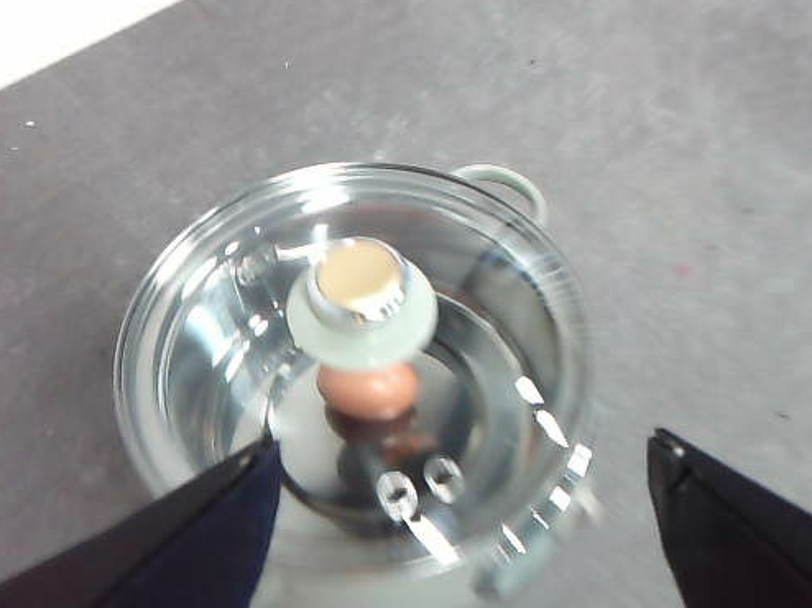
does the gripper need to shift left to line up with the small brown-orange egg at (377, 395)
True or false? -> True.
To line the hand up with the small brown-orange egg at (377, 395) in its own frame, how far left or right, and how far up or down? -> 4.9 cm to the left, 12.0 cm down.
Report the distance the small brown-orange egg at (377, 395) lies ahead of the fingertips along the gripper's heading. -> 25.7 cm.
